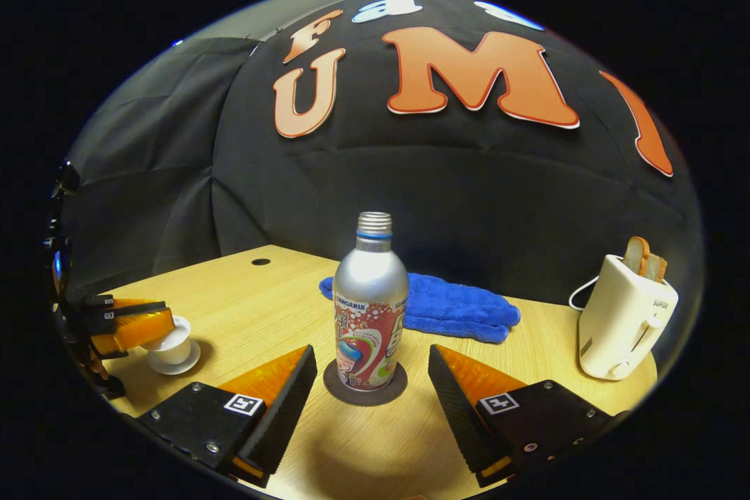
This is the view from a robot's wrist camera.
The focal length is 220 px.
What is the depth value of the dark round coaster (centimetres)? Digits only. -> 17.7
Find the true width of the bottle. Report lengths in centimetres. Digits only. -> 5.2
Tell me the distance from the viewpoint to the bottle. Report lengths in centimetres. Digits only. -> 14.1
